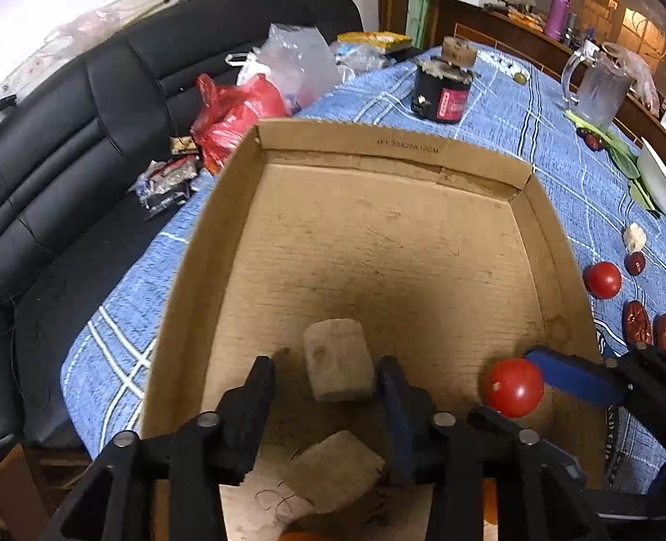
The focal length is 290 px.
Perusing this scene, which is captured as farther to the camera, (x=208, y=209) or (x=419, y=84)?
(x=419, y=84)

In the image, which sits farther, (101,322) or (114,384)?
(101,322)

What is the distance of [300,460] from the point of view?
0.276 ft

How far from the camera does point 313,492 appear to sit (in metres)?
0.080

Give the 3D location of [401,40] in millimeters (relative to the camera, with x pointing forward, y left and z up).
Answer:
(855, -267, 892)

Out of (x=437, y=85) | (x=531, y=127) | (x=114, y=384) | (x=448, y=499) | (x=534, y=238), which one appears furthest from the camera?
(x=531, y=127)

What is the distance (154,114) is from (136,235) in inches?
14.65

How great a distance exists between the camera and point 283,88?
592mm

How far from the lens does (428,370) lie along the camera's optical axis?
0.429 ft

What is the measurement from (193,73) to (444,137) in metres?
0.869

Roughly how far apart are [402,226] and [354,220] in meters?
0.030

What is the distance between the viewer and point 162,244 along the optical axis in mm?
170

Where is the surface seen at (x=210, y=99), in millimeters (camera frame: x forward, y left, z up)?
(521, 262, 377)

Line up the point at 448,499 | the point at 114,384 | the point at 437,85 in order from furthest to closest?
1. the point at 437,85
2. the point at 114,384
3. the point at 448,499

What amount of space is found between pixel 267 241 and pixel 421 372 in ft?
0.357

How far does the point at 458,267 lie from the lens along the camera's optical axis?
6.45 inches

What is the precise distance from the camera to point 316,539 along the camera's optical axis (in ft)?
0.253

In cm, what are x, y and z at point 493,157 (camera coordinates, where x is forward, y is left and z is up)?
(17.3, -11.2, 8.1)

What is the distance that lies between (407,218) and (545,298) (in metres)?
0.106

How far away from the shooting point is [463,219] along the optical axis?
185 mm

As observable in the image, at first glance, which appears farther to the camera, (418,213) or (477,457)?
(418,213)

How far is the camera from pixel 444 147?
17.6 centimetres

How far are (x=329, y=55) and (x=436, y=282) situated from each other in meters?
0.700
